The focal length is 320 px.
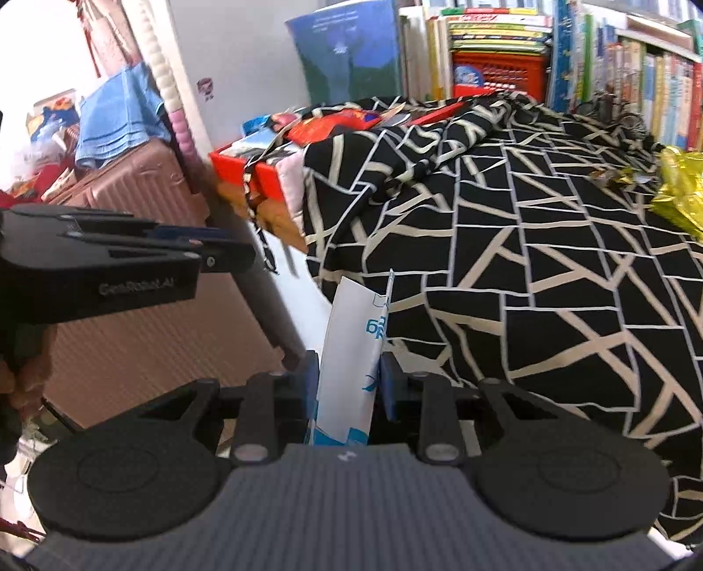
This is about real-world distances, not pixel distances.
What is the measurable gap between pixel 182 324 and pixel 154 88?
1.710ft

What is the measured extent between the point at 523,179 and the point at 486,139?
14.6 cm

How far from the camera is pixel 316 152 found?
0.319m

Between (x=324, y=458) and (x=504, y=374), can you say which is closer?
(x=324, y=458)

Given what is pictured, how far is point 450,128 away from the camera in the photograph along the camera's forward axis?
1.371 ft

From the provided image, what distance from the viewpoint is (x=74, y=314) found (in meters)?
0.081

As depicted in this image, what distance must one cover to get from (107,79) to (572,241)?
1.013 metres

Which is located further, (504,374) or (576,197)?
(576,197)

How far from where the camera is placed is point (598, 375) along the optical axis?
16.7cm

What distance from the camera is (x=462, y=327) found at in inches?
9.51

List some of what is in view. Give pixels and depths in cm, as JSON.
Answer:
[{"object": "white-and-blue carton", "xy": [352, 352], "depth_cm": 12.0}]

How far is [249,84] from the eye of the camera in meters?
0.491

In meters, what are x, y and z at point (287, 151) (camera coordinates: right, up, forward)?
(-0.082, 0.175, 0.418)

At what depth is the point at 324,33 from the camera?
450mm

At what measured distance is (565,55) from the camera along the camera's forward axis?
42.4 centimetres

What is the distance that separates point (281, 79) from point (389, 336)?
503mm

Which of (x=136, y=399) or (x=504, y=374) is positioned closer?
(x=504, y=374)

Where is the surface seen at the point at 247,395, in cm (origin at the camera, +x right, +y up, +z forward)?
(-2.6, -2.9, 7.7)
